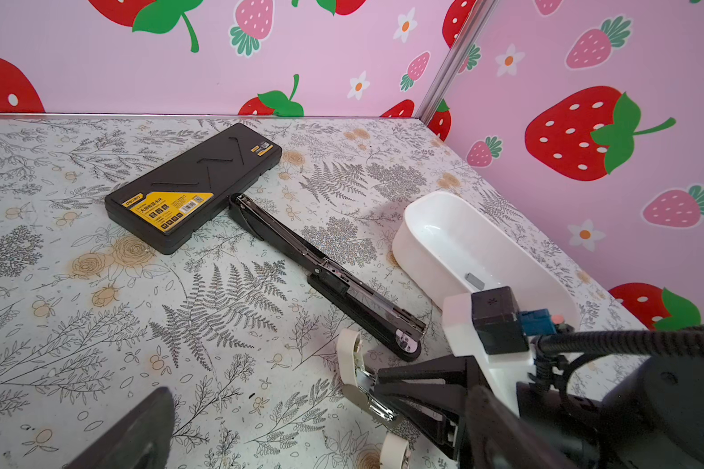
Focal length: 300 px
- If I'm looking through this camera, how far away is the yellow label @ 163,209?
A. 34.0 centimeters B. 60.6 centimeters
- A. 34.0 centimeters
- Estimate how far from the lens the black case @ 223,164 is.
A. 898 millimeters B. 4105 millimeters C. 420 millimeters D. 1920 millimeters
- C. 420 millimeters
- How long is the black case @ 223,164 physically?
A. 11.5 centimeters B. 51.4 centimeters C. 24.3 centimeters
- C. 24.3 centimeters
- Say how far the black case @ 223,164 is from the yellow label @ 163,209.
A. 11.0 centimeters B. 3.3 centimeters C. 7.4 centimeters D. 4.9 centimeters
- A. 11.0 centimeters
